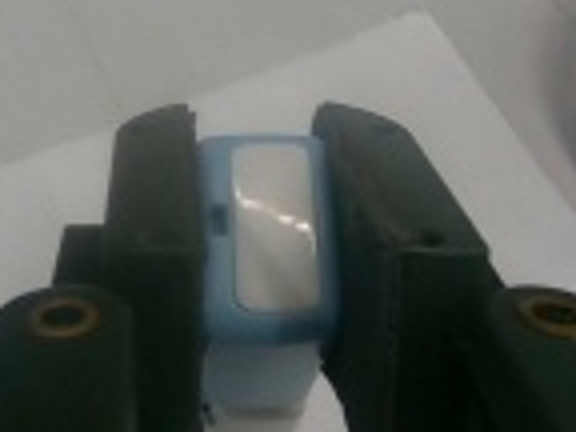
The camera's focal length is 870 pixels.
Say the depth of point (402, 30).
roughly 17.7 centimetres
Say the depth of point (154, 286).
roughly 7.7 centimetres
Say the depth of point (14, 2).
roughly 17.4 centimetres
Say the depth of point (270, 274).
roughly 9.0 centimetres
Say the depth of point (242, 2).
roughly 17.9 centimetres
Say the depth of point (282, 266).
roughly 9.0 centimetres
